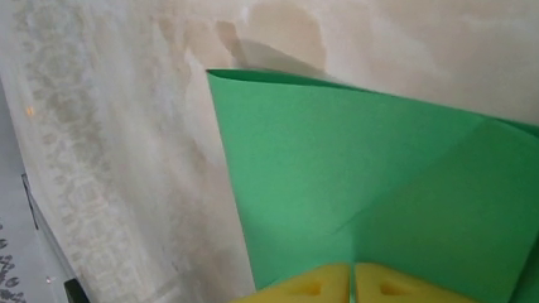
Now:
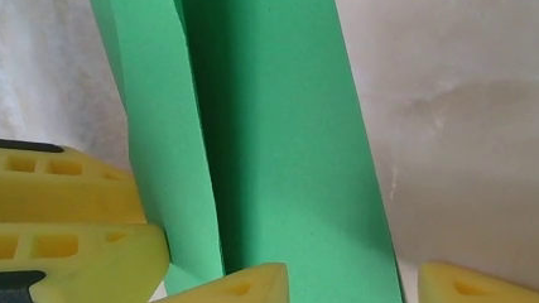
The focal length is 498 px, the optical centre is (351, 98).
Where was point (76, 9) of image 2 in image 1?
[202, 86]
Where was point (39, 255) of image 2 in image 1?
out of view
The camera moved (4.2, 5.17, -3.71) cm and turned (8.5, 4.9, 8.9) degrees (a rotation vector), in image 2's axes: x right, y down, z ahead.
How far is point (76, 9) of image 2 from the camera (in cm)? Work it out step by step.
Match in image 1: (202, 86)
Lens distortion: small
Without the rotation = (202, 86) rotated by (-8.5, -4.9, -8.9) degrees = (158, 188)
Shift in y = 188 - 9 = 179 px
Pixels from centre = 188 - 98 = 90 px
Depth = (focal length * move down - pixels from centre * move ahead) / shift = (498 * 5.17 - 90 * (-3.71)) / 179 = (2574.66 - (-333.9)) / 179 = 2908.56 / 179 = 16.2 cm
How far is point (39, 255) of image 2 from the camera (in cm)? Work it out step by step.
Match in image 1: out of view, so can't triangulate
Depth by eye: about 11.7 cm
